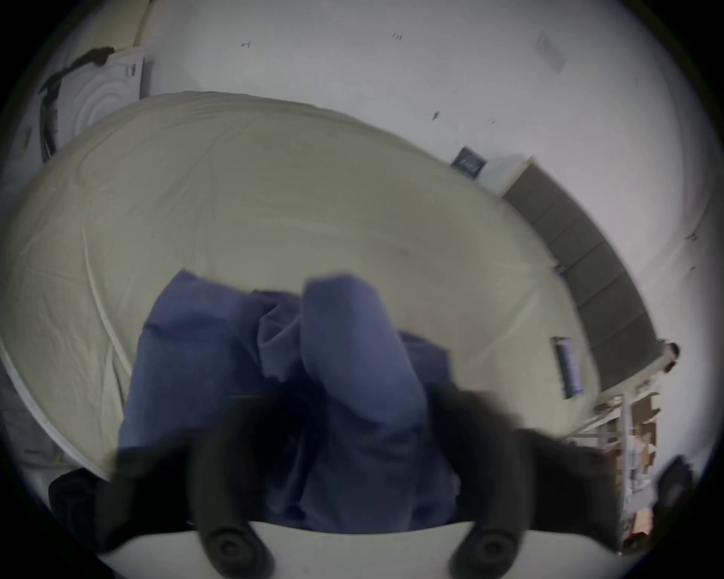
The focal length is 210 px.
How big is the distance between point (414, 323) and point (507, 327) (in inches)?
8.60

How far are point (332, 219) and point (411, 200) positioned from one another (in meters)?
0.206

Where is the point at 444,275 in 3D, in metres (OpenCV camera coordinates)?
(0.123, -0.022, 0.304)

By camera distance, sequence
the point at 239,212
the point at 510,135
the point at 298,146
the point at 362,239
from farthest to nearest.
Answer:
1. the point at 510,135
2. the point at 298,146
3. the point at 362,239
4. the point at 239,212

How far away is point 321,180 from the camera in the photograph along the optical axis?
30.4 centimetres

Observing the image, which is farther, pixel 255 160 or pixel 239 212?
pixel 255 160

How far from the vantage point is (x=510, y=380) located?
0.841 feet

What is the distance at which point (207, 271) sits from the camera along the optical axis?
0.522 feet

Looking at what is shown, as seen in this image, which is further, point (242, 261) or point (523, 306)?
point (523, 306)

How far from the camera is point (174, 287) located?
0.135 meters

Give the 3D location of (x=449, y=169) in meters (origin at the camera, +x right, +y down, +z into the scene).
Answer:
(0.372, -0.518, 0.772)

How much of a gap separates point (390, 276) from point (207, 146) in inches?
14.93

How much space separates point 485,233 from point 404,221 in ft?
0.970

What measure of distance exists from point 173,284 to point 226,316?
0.200 feet

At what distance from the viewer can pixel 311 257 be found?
0.217 meters

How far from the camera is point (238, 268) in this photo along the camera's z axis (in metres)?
0.175

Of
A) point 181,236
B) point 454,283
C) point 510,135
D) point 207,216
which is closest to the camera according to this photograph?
point 181,236

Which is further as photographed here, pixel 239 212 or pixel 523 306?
pixel 523 306

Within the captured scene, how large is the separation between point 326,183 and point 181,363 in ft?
0.997

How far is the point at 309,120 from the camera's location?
487 millimetres

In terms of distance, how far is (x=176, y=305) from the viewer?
12.9cm

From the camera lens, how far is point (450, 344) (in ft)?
0.785

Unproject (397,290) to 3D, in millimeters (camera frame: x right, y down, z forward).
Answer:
(41, 0, 246)
